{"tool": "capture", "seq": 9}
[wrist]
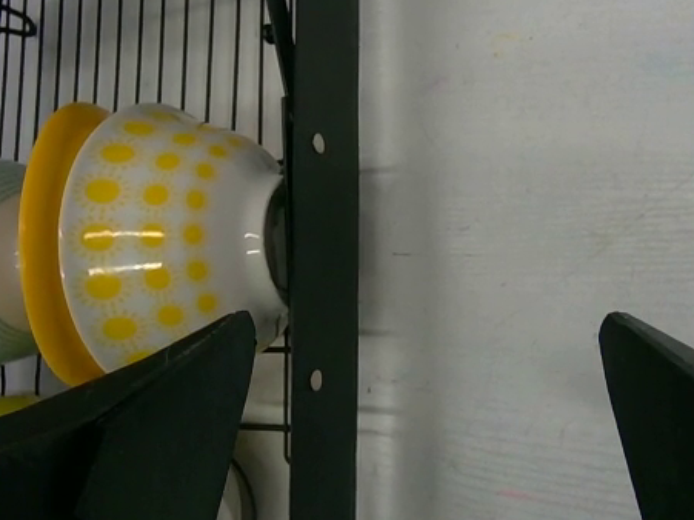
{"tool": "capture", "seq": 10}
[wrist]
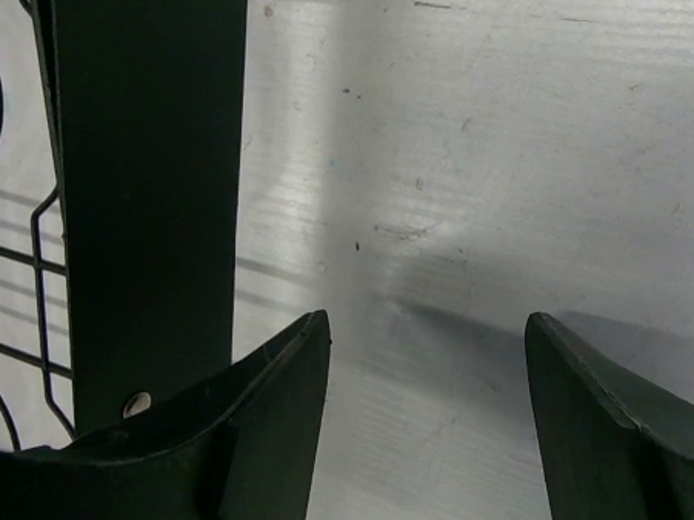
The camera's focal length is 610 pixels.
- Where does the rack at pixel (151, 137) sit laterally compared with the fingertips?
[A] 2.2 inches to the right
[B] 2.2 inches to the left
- [B] 2.2 inches to the left
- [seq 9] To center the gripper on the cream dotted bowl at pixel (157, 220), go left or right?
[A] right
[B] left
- [B] left
